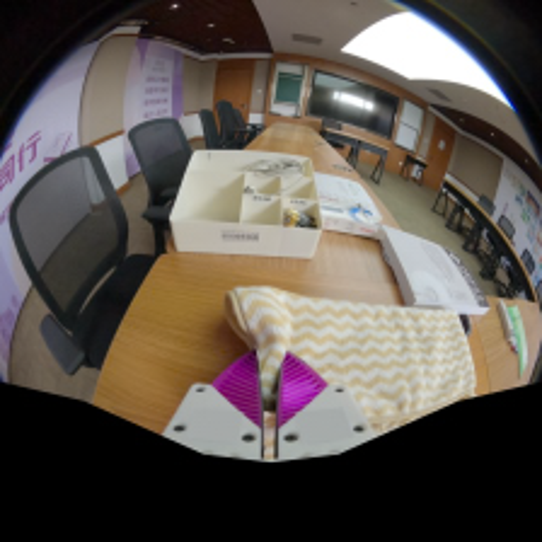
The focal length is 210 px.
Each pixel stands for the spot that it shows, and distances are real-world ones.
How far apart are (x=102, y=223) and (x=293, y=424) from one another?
32.30 inches

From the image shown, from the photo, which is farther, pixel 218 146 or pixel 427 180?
pixel 427 180

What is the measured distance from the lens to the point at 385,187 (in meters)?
3.325

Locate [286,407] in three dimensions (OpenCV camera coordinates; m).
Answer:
(0.007, 0.063, 0.082)

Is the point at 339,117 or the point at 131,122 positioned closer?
the point at 131,122

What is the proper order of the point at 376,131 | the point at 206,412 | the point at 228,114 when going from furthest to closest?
the point at 376,131, the point at 228,114, the point at 206,412

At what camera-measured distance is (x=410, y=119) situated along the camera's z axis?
3.479 metres

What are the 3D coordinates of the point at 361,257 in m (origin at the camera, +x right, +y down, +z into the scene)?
(0.157, -0.022, 0.344)

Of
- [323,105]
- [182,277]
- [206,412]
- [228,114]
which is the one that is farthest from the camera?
[323,105]

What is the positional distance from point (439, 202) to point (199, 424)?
5892 mm

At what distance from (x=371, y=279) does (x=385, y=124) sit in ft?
19.014

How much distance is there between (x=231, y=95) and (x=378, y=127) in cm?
373.7

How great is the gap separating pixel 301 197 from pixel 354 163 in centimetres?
362.0

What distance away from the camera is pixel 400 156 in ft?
14.221

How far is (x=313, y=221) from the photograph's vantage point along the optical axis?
31.1 centimetres

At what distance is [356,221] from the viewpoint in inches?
14.68

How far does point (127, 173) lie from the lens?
2.231 metres

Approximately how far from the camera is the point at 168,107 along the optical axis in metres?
2.526

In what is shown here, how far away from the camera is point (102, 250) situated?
59.4cm

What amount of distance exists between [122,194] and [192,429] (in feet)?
9.866

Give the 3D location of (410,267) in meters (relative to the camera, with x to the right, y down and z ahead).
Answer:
(0.233, -0.005, 0.301)

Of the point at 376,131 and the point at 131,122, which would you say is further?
the point at 376,131

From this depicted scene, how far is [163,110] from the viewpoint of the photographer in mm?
2434
